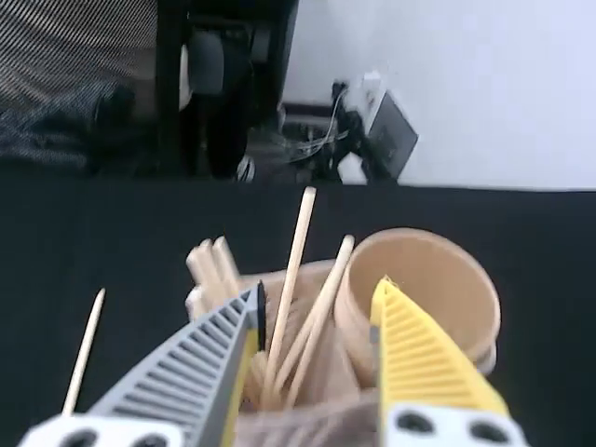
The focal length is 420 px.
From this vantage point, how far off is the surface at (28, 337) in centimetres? Approx. 33.8 centimeters.
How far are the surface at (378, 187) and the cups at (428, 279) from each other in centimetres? Approx. 30.9 centimeters.
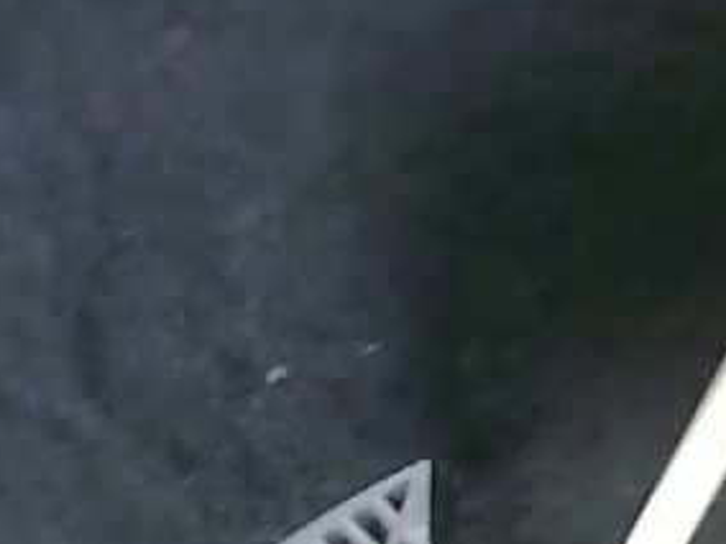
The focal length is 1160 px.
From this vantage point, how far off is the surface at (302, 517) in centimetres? Approx. 13.1 centimeters.
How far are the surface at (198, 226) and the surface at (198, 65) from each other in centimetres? Approx. 1.6 centimeters.
